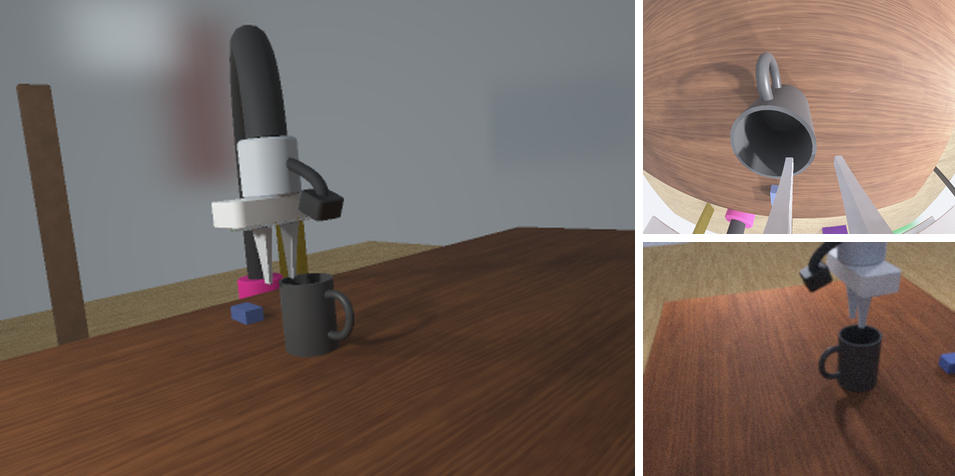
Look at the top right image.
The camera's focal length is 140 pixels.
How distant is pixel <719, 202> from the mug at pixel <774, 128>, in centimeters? 30.8 centimetres
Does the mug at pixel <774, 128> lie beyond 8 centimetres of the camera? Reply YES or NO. YES
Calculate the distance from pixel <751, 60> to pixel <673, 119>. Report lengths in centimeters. 20.1 centimetres
